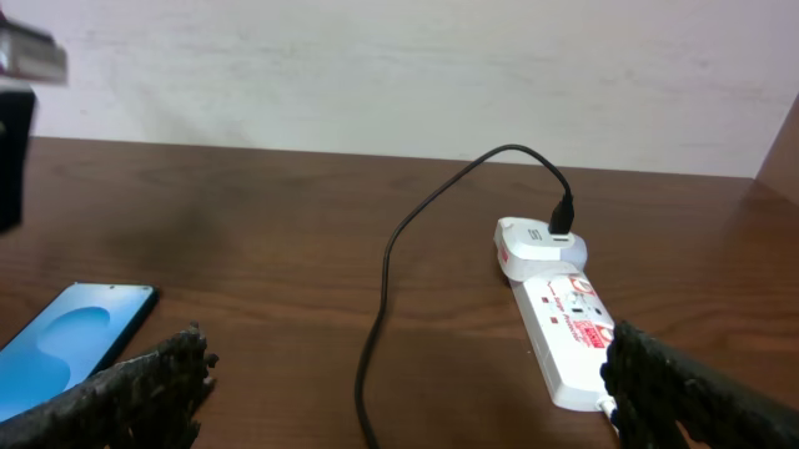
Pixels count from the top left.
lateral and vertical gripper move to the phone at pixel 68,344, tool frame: Left: 9 in, down: 5 in.
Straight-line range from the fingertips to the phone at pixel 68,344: 12 in.
